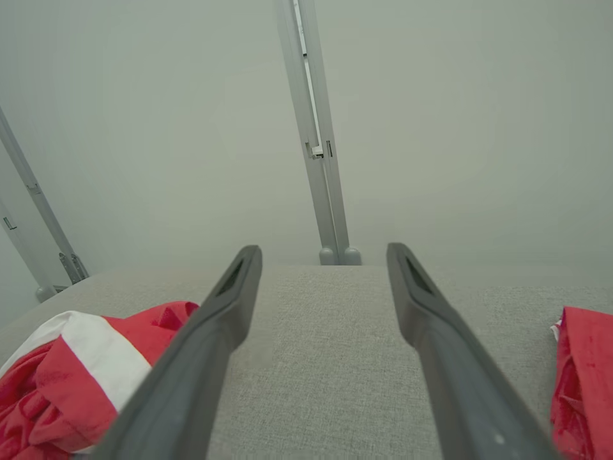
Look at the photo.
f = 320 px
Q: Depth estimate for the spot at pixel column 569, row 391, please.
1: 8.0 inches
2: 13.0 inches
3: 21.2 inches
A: 1: 8.0 inches
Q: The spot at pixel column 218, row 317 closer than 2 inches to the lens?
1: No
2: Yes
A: 1: No
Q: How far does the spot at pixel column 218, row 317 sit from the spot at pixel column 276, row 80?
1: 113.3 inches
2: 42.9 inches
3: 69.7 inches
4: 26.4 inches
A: 4: 26.4 inches
